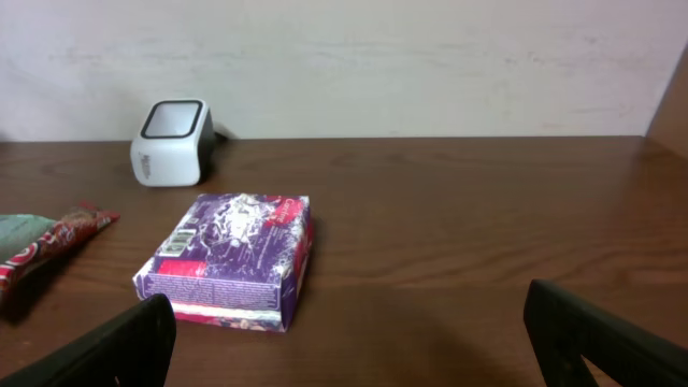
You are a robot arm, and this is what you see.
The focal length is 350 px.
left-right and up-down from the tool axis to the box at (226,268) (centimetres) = left: 8.6 and down: 8.9
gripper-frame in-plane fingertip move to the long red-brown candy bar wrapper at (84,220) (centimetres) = left: 27.5 and down: 11.0
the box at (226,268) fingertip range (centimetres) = 18.7
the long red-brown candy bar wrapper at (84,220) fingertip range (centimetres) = 38.7
